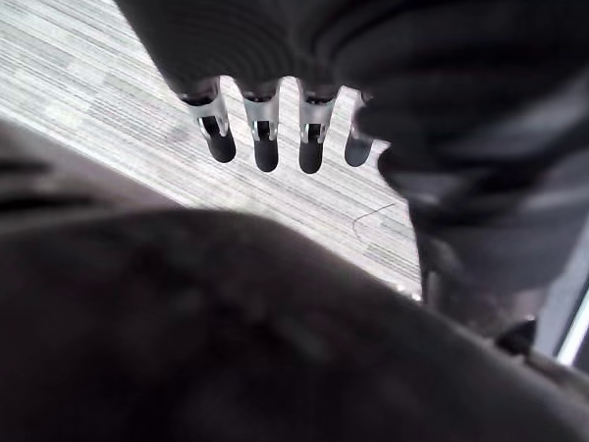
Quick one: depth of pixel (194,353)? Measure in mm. Roughly 66 mm from the viewpoint.
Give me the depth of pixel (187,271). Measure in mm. About 83 mm.
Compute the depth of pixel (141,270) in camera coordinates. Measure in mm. It's about 80 mm away.
